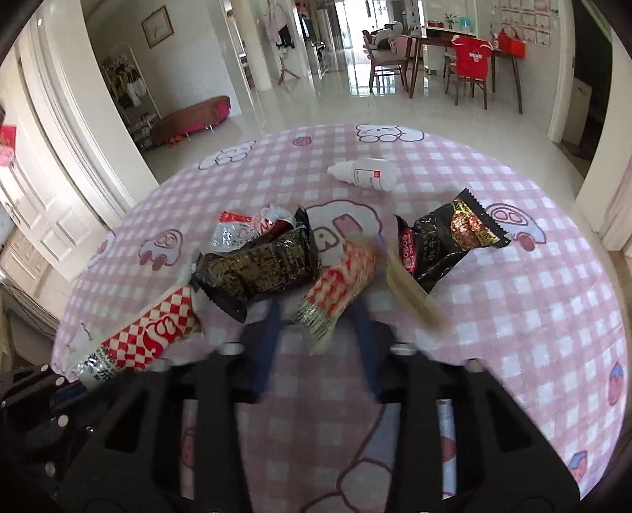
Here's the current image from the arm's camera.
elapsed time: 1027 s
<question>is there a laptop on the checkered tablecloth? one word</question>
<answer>No</answer>
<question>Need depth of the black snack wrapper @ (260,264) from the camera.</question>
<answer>13.5 cm.</answer>
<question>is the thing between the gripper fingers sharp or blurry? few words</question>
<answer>Blurry, looks like motion blur</answer>
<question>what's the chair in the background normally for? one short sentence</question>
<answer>It's for sitting on.</answer>
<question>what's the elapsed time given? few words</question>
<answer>1027 s</answer>
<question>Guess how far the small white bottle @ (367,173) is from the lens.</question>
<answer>17.5 cm.</answer>
